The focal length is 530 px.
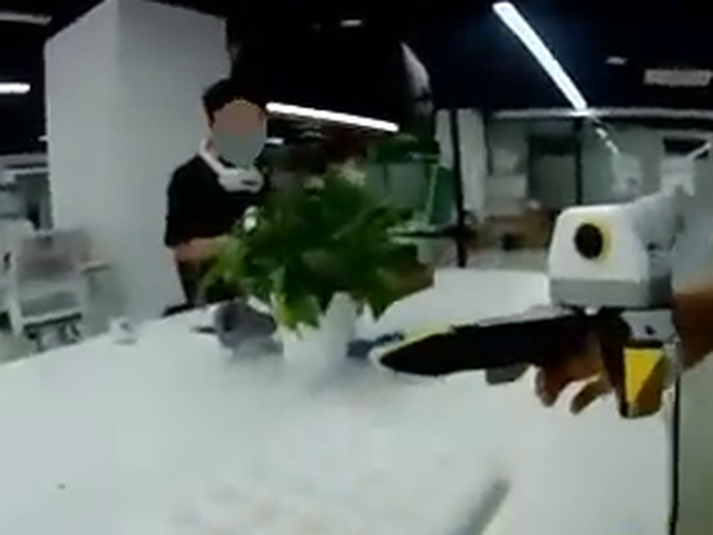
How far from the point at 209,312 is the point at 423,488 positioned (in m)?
1.007

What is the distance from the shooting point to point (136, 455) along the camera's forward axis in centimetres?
58.4

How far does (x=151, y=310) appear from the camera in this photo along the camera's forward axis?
309.3cm

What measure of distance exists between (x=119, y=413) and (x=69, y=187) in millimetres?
3245

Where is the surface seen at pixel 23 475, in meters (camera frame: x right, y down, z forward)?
(-0.390, 0.244, 0.507)

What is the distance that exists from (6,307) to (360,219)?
2.369 meters

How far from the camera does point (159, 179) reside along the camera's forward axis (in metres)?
3.221

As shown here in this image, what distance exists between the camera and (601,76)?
5199mm

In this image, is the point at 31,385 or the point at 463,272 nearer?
the point at 31,385

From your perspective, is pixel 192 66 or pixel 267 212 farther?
pixel 192 66

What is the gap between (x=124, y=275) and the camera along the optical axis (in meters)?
3.062

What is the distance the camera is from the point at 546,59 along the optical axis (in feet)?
15.988

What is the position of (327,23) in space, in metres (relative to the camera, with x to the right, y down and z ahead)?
(-0.204, -2.154, 4.367)

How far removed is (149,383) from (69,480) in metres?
0.335

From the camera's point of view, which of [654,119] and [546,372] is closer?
[546,372]

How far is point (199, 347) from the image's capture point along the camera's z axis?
1.056 m

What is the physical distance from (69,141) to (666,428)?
383.9cm

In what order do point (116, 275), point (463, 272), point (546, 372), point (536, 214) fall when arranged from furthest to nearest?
1. point (536, 214)
2. point (116, 275)
3. point (463, 272)
4. point (546, 372)

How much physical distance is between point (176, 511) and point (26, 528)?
0.168m

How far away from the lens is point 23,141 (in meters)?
5.544

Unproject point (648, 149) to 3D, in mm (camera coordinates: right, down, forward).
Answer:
(3435, -1412, 5456)

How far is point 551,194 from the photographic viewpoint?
21.675ft

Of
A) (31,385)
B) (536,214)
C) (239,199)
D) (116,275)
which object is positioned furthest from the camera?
(536,214)
